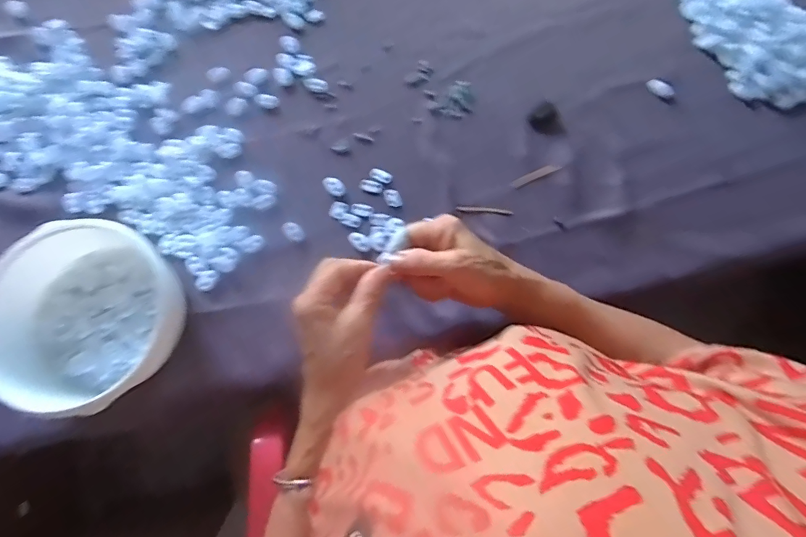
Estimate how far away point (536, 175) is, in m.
0.477
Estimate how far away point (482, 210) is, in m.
0.475
